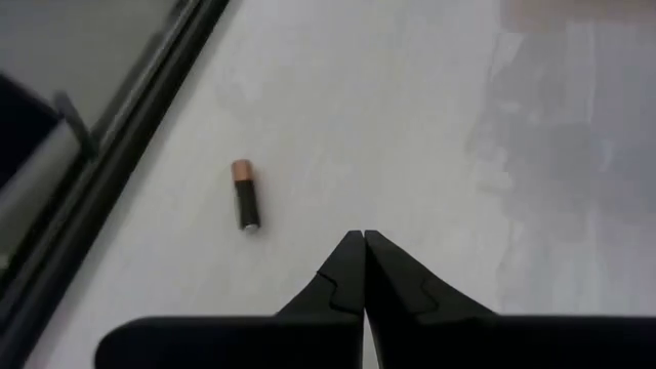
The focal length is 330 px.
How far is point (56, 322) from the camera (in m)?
0.213
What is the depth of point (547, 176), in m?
0.209
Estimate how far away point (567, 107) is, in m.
0.225
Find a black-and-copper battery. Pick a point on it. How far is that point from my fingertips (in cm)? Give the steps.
Where the fingertips would meet: pixel (361, 245), depth ≈ 11.0 cm
Black-and-copper battery: pixel (242, 167), depth ≈ 22.6 cm
Forward = object depth - fingertip depth = 22.6 - 11.0 = 11.6 cm
Right of the fingertips ≈ -7.0 cm
Down from the fingertips ≈ -3.3 cm
Distance = √(forward² + right² + down²) = √(11.6² + (-7.0)² + (-3.3)²) = 13.9 cm
